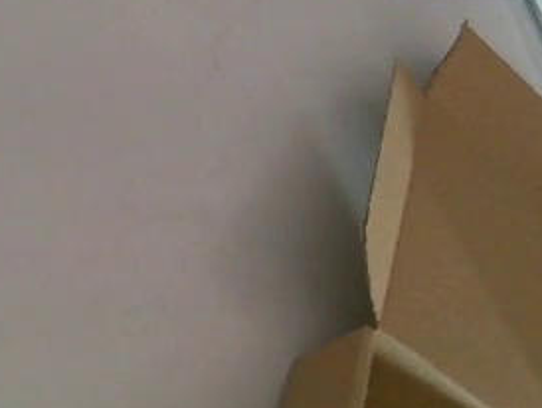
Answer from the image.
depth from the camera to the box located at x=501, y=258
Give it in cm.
42.1 cm.
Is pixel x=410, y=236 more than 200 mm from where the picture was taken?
Yes.
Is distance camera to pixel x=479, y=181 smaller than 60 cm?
Yes.
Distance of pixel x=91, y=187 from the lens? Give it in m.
0.336 m.
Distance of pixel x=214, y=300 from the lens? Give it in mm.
357 mm.
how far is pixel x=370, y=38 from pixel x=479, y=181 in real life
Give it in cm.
9.9 cm.
